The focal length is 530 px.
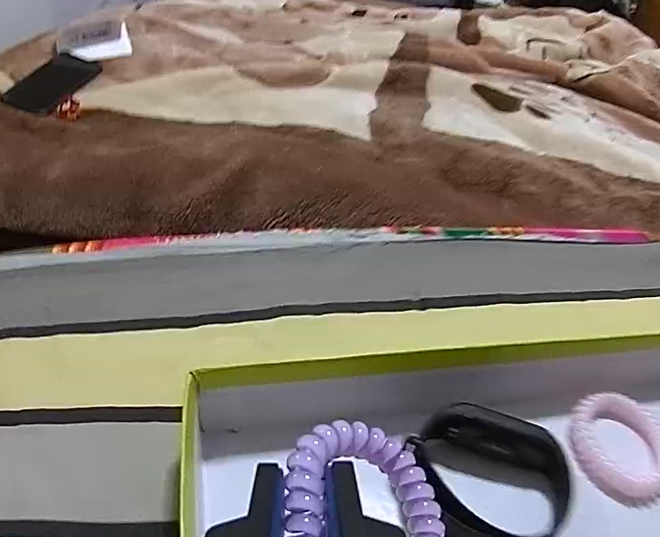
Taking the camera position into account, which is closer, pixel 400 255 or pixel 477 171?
pixel 400 255

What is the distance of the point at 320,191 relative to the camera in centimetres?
45.4

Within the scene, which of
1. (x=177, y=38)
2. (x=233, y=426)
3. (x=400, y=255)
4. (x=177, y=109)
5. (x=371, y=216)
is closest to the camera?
(x=233, y=426)

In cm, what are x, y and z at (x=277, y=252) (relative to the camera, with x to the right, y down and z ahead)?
(-2.8, -0.9, 28.1)

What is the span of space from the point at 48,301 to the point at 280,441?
142 mm

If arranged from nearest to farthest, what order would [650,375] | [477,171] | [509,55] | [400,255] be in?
1. [650,375]
2. [400,255]
3. [477,171]
4. [509,55]

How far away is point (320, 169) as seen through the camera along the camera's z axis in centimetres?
47.6

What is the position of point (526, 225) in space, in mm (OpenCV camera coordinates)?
(194, -46, 503)

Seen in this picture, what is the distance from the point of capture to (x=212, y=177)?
1.529ft

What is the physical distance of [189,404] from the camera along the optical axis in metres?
0.164

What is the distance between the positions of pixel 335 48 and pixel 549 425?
77.0 cm

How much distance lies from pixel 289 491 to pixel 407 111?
2.056 feet

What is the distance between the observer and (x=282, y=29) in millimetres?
915

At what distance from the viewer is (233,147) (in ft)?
1.676

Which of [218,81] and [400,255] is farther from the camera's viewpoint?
[218,81]

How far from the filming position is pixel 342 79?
0.728 meters

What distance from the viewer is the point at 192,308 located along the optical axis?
9.64 inches

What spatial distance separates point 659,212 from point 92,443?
615 millimetres

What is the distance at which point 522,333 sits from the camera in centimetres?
25.3

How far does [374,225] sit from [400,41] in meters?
0.631

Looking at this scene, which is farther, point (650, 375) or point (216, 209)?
point (216, 209)

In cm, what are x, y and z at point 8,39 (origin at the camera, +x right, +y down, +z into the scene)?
(-102.1, -78.8, 139.3)

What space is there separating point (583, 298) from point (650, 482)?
0.124 meters
